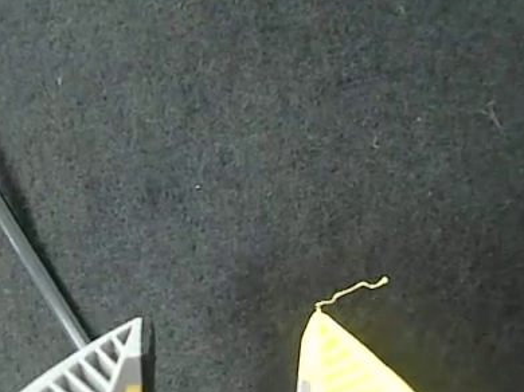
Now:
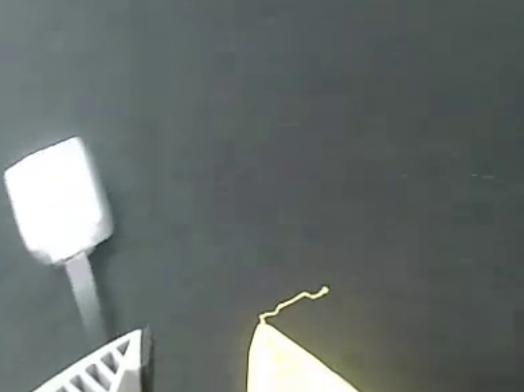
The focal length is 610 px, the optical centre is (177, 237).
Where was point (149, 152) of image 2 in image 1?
out of view
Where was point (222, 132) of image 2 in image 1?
out of view
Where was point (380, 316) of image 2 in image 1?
[355, 18]
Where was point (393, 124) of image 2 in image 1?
out of view
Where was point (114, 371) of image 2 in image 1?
on the gripper
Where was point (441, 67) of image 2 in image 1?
out of view
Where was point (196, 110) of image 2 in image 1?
out of view
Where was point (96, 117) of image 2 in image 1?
out of view
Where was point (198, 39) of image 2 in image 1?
out of view
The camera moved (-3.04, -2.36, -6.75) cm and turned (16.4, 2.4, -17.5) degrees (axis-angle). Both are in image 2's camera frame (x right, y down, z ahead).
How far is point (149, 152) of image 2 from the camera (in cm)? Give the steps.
Match in image 1: out of view, so can't triangulate
Depth by eye ≈ 28.5 cm
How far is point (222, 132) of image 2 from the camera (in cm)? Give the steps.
Match in image 1: out of view, so can't triangulate
Depth by eye ≈ 28.1 cm
